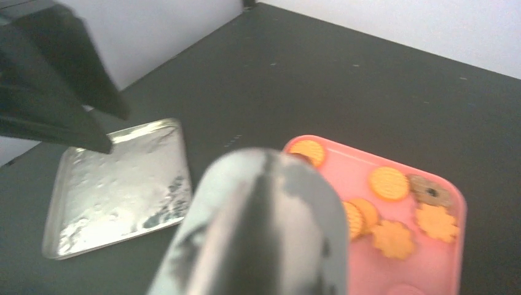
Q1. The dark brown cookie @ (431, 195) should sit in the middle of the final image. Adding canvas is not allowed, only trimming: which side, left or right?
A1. Left

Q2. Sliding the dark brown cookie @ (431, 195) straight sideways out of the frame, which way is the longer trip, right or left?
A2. Left

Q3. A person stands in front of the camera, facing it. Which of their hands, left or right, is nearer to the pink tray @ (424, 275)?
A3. Left

